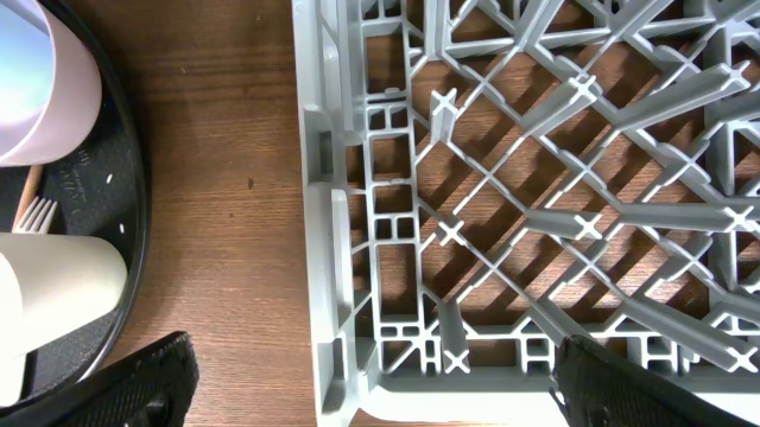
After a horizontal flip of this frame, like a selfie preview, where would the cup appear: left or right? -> right
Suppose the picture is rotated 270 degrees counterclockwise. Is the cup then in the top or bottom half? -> top
